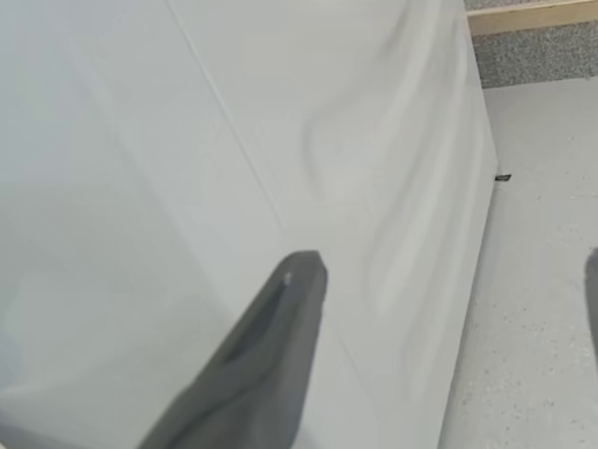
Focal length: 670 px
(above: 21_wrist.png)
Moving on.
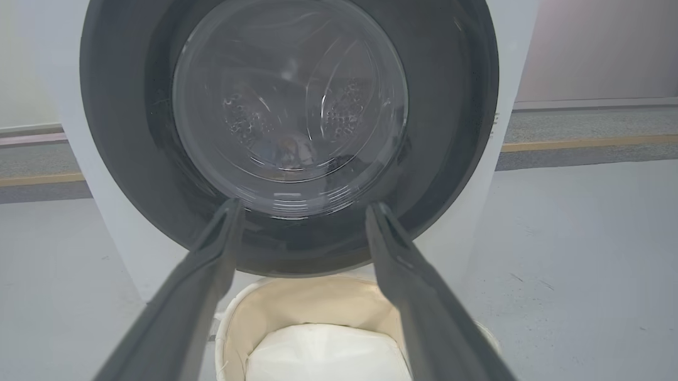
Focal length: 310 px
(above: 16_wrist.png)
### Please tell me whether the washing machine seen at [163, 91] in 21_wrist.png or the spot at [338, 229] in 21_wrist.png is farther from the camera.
the spot at [338, 229] in 21_wrist.png

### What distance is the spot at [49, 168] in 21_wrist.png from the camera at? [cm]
25.8 centimeters

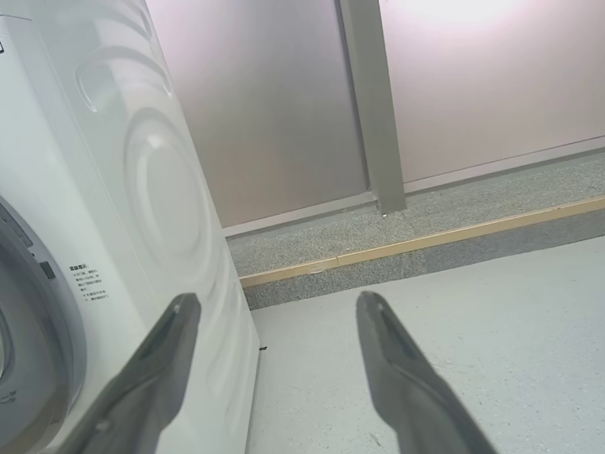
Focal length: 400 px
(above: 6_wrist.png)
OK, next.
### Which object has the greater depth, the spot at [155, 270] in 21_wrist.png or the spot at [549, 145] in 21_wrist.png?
the spot at [549, 145] in 21_wrist.png

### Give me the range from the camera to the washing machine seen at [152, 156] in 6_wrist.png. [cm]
59.7 centimeters

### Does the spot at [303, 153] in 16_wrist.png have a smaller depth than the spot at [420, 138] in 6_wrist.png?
yes

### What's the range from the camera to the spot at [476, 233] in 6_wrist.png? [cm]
111.9 centimeters

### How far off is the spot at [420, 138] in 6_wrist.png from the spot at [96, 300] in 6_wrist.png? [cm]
115.3 centimeters

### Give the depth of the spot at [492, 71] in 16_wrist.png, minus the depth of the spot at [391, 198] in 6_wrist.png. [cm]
-98.6 centimeters

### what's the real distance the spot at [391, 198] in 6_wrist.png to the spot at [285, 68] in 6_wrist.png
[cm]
52.9 centimeters

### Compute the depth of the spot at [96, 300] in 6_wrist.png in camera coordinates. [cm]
44.8 centimeters

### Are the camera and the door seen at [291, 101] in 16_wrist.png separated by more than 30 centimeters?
yes

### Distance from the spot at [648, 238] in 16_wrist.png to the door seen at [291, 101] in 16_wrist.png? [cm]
108.3 centimeters

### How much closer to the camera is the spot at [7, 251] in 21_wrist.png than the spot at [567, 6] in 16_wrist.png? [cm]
96.7 centimeters

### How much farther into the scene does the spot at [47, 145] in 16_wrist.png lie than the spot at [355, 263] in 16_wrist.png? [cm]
72.1 centimeters

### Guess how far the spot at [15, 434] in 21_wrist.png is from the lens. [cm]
44.2 centimeters

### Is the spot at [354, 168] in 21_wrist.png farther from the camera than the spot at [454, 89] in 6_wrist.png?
no

